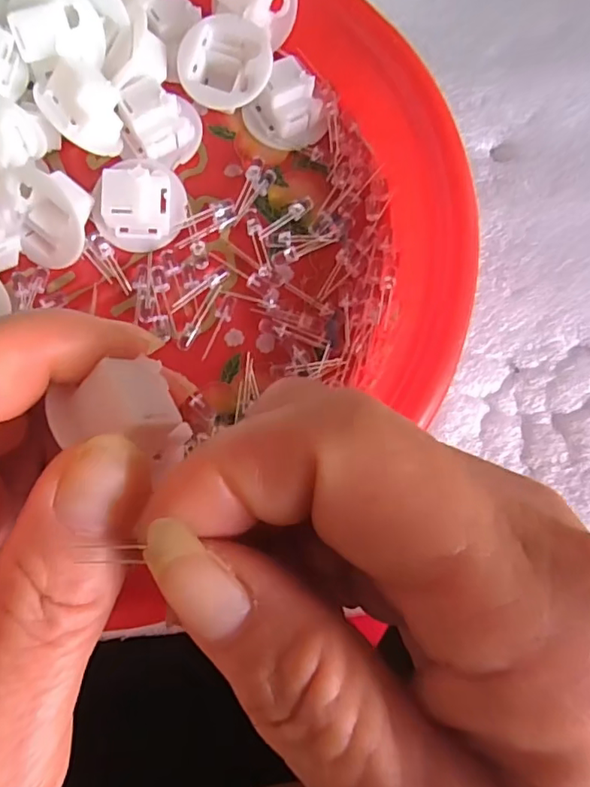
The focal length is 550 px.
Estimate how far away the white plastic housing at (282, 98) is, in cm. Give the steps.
Opposite edges: (314, 76), (266, 146)
Physical span ≈ 3.1 cm
Span in the image = √((314 - 266)² + (146 - 76)²) = 85 px
Distance from the camera = focal length · physical span / span in the image = 550 · 3.1 / 85 = 20.1 cm
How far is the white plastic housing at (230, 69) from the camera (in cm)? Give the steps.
Opposite edges: (225, 13), (225, 112)
Physical span ≈ 3.6 cm
Span in the image = 112 - 13 = 99 px
Distance from the camera = focal length · physical span / span in the image = 550 · 3.6 / 99 = 20.0 cm
